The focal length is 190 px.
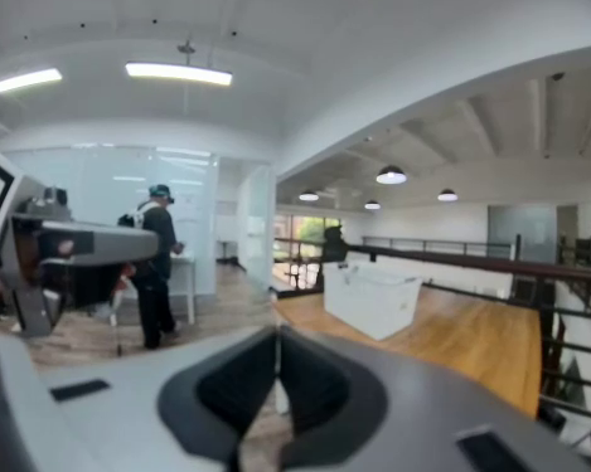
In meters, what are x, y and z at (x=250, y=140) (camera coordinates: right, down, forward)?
(-0.778, -1.691, 3.027)

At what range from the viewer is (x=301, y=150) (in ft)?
8.707

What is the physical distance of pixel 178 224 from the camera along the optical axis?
2.570 metres

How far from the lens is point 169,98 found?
7.494ft

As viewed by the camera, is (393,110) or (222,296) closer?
(393,110)

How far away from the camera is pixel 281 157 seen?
3.291 m

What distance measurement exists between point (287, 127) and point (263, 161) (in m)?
0.752

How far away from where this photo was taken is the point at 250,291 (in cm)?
324.5

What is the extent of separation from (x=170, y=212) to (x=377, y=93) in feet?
9.982

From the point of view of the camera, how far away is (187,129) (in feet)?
8.208

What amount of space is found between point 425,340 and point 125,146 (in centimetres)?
383.2

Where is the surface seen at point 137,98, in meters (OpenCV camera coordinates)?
(-2.525, -2.265, 2.031)

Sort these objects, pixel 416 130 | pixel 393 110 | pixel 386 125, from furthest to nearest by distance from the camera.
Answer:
1. pixel 416 130
2. pixel 386 125
3. pixel 393 110

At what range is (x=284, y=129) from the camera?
3208 millimetres

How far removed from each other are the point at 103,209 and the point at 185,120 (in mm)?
1928

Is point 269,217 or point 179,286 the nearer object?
point 179,286

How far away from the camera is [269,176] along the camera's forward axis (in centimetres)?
324.9

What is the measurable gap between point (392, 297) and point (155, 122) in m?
3.632

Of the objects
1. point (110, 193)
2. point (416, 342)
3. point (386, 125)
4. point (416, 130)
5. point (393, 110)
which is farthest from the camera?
point (416, 130)

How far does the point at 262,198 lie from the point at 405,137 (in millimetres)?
3891

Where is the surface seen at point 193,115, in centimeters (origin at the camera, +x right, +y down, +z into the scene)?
(-165.9, -201.9, 252.2)

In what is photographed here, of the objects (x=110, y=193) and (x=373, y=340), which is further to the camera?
(x=110, y=193)

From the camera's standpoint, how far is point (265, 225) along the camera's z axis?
3.293m
